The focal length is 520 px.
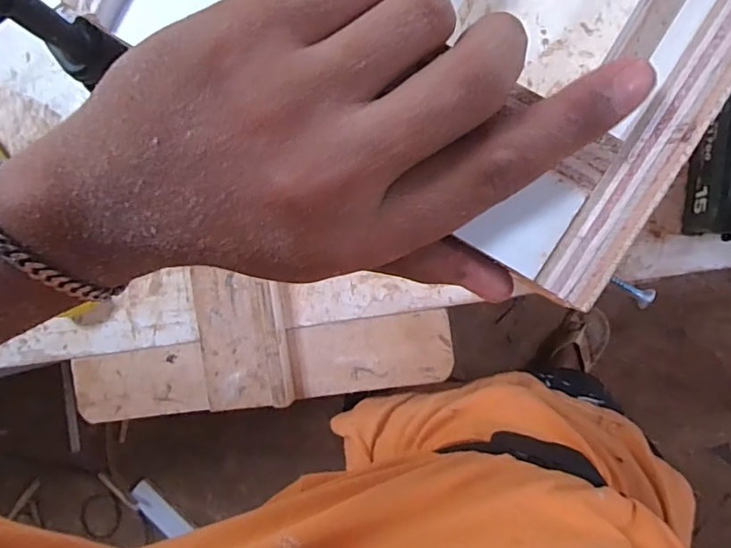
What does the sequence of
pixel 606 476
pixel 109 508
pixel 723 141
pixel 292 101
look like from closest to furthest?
pixel 292 101 < pixel 606 476 < pixel 723 141 < pixel 109 508

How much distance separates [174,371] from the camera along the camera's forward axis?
65.6cm

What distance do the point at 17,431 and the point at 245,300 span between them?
1.438 metres

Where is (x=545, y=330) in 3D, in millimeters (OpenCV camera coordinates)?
(483, 153, 1385)

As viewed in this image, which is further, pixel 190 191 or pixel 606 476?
pixel 606 476

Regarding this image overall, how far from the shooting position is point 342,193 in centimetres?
13.3

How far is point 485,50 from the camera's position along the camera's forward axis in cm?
13.0

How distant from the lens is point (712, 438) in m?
1.207

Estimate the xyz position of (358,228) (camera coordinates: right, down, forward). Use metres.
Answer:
(-0.002, -0.012, 0.142)

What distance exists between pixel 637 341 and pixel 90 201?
1425 millimetres

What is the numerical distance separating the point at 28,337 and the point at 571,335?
3.808ft

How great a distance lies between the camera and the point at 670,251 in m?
0.563

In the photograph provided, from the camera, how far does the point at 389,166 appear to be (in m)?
0.134

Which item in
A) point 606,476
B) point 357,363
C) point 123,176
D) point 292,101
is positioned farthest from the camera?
point 357,363

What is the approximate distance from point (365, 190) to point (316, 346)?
508mm

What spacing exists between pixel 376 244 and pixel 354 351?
487mm

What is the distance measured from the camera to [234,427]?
1.560m

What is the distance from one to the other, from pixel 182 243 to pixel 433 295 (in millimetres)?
465

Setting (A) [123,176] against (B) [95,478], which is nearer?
(A) [123,176]

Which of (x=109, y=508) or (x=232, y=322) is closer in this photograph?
(x=232, y=322)

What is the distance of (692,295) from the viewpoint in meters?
1.258

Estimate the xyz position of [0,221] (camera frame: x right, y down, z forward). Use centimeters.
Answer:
(-11.0, -1.6, 15.8)

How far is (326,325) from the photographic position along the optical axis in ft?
2.046
